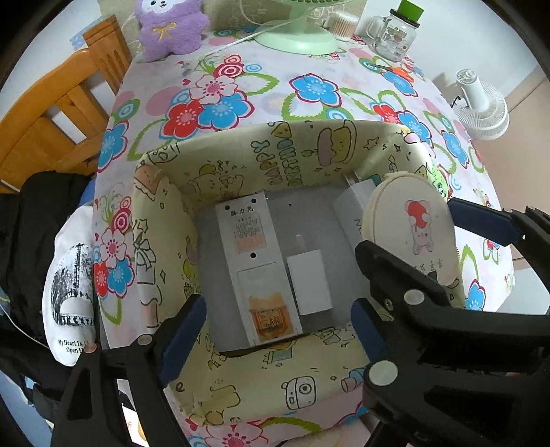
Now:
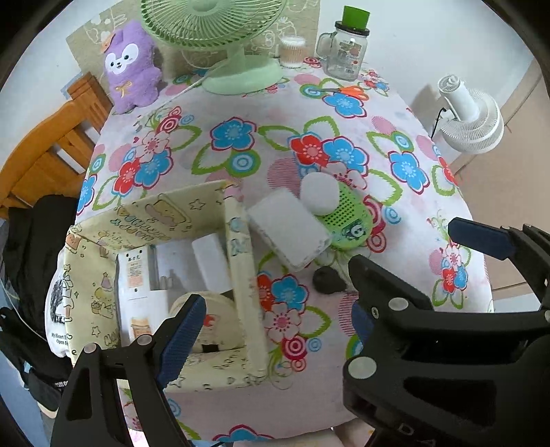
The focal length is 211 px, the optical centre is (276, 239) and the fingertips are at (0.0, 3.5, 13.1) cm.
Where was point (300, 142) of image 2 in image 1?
[381, 109]
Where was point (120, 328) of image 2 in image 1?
[212, 321]
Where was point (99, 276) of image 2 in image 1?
[182, 241]
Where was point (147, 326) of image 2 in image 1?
[283, 307]
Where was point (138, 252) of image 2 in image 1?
[248, 203]
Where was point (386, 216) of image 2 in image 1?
[452, 183]
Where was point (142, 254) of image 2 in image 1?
[257, 205]
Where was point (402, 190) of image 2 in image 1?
[455, 163]
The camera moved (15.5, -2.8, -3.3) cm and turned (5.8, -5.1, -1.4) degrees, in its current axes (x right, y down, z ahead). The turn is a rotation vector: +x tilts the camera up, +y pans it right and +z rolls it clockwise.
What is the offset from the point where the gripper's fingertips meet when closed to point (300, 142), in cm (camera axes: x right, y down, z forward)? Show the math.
In image 1: (381, 109)
Lens distortion: too large to triangulate
Estimated depth ≈ 29.2 cm
Right of the camera ≈ 3.5 cm
Down from the camera ≈ -14.6 cm
From the fingertips = (right, down, depth) − fingertips = (3.5, -14.6, 29.2) − (0.0, 3.5, 13.1) = (3.5, -18.1, 16.1) cm
Would closing now pinch that exact spot? no
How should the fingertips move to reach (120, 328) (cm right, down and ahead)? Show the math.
In image 1: (212, 321)
Lens distortion: too large to triangulate
Estimated depth ≈ 19.7 cm
Right of the camera ≈ -20.1 cm
Down from the camera ≈ 11.4 cm
From the fingertips = (right, down, depth) − fingertips = (-20.1, 11.4, 19.7) − (0.0, 3.5, 13.1) = (-20.1, 7.9, 6.6) cm
Would closing now pinch that exact spot? no
